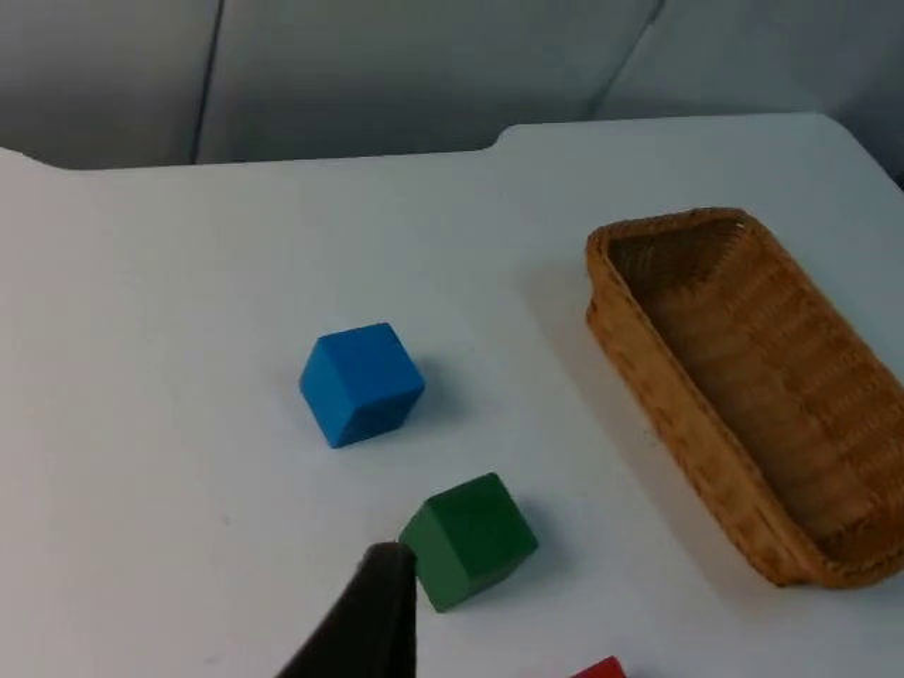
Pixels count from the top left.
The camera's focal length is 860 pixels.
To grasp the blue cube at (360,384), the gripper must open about 0.069 meters.
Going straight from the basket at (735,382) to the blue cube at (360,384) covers 0.333 meters.
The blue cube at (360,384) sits 0.499 meters from the camera.
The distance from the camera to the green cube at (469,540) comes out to 0.460 meters.
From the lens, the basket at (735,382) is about 0.686 meters away.
